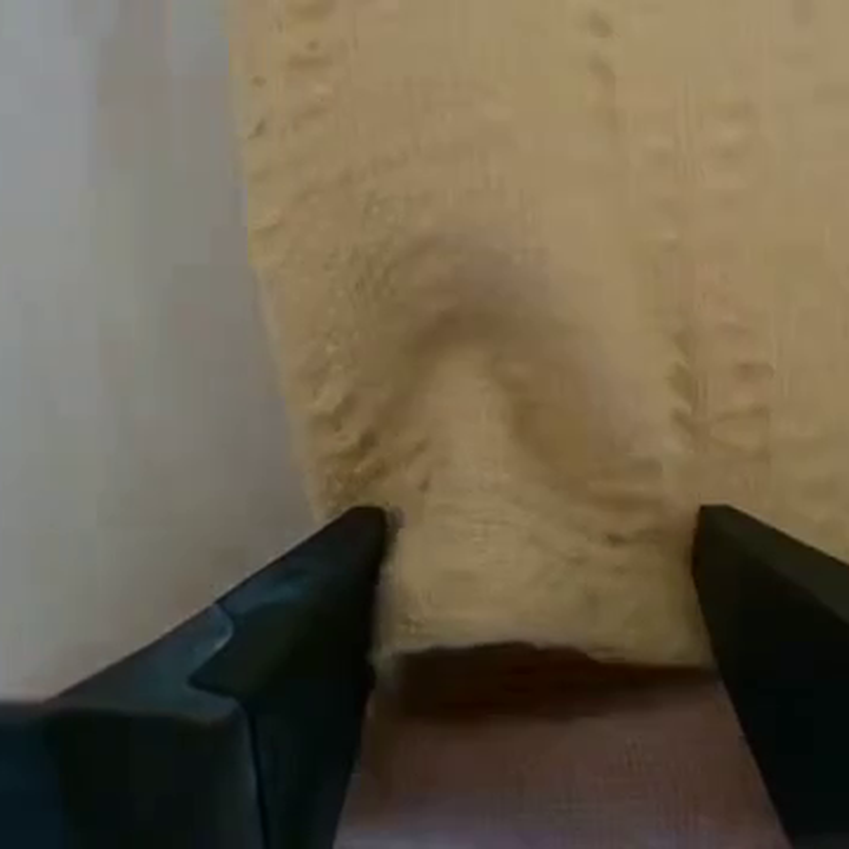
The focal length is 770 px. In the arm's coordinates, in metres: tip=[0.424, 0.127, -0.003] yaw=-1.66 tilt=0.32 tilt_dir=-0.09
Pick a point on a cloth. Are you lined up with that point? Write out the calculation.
Cloth: pixel (760, 255)
Going straight down, the gripper lands at: (545, 553)
Error right in the image ≈ 0.031 m
Error up in the image ≈ 0.043 m
Image right, in the arm's axes = (cos(yaw), sin(yaw)) = (cos(-1.66), sin(-1.66)) = (-0.089, -0.996)
Image up, in the arm's axes = (-sin(yaw), cos(yaw)) = (0.996, -0.089)
Move = error right × image right + error up × image up = 0.031 × (-0.089, -0.996) + 0.043 × (0.996, -0.089) = (0.040, -0.035) m
Goal = tip + move = (0.424, 0.127) + (0.040, -0.035) = (0.464, 0.092) m
Distance to move = √(0.040² + (-0.035)²) = 0.053 m
Lined up (within 0.02 m)? 0.053 ≥ 0.02, so no
